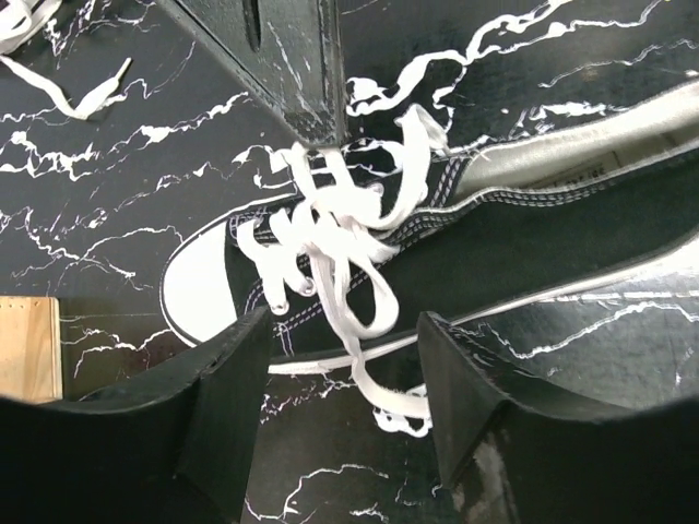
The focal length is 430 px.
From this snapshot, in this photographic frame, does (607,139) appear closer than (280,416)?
Yes

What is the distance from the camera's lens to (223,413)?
9.5 centimetres

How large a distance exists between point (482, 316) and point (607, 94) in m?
0.114

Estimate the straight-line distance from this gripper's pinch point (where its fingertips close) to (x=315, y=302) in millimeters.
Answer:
47

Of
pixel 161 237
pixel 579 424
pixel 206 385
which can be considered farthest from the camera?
pixel 161 237

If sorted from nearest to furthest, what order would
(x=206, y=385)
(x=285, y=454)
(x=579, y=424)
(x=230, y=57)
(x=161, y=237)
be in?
(x=579, y=424) < (x=206, y=385) < (x=230, y=57) < (x=285, y=454) < (x=161, y=237)

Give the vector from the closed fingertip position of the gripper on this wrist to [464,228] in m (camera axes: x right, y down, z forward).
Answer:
(0.047, -0.034, 0.019)

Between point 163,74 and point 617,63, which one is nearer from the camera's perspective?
point 617,63

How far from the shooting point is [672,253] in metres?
0.150

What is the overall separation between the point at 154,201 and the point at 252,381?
214 mm

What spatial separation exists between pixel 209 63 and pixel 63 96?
0.147 m

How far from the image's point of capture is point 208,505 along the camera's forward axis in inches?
3.40

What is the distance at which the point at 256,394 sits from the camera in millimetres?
127

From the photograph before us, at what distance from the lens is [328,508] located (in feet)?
0.731

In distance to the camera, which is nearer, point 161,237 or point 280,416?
point 280,416

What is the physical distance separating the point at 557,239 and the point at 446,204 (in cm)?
4.7

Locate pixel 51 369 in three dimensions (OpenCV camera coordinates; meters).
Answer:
(-0.219, 0.076, 0.309)

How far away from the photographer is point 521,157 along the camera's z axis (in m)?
0.142

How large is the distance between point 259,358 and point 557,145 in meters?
0.118

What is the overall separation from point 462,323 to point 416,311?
3.4 centimetres

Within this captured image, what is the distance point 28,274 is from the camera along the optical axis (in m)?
0.339

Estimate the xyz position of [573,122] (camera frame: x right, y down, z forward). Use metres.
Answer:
(0.102, -0.065, 0.193)

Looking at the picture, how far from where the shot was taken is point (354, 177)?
0.233 meters

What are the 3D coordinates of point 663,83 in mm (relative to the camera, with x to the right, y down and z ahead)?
(134, -78, 180)

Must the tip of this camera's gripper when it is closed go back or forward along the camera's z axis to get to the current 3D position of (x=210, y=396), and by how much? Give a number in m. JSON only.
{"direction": "back", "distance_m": 0.063}

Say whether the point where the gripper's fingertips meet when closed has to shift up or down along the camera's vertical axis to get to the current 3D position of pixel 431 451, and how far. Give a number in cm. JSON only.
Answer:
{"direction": "down", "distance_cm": 7.0}

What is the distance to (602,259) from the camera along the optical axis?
155mm
